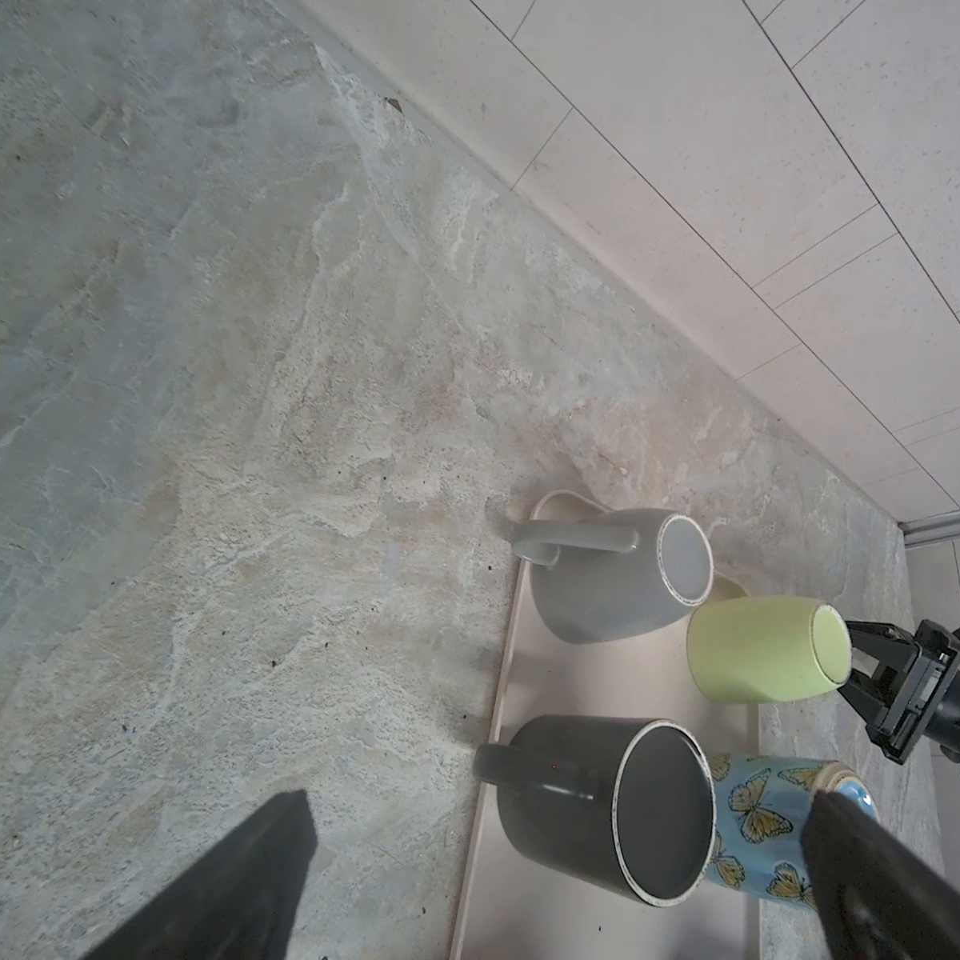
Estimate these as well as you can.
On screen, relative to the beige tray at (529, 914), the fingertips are higher.
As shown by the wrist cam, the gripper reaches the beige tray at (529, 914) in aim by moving down.
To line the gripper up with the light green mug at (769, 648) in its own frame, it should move 163 mm to the right and 181 mm down.
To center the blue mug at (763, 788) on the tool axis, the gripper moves 141 mm to the right and 229 mm down.
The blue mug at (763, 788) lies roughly 323 mm from the fingertips.
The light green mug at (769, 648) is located 352 mm from the end effector's fingertips.
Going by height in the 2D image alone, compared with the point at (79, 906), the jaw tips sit higher.
